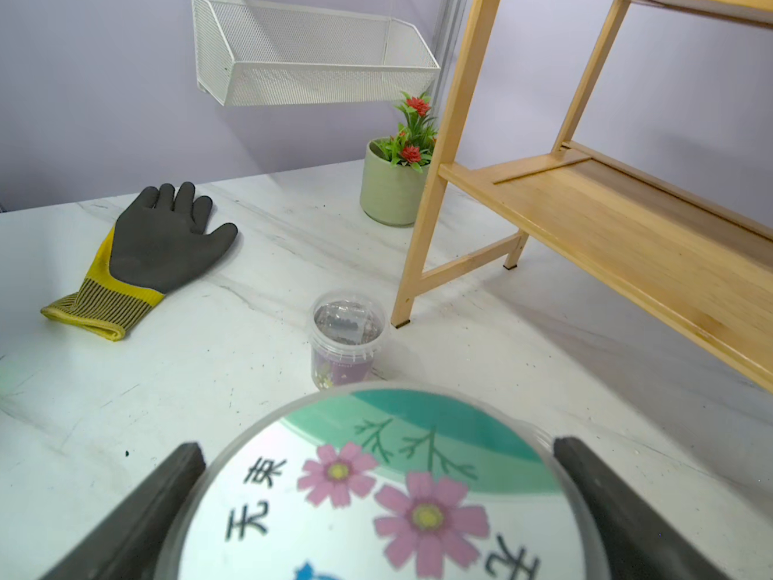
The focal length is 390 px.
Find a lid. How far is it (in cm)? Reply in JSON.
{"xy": [380, 490], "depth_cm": 8.0}
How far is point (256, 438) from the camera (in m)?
0.097
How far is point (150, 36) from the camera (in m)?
0.496
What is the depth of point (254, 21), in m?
0.540
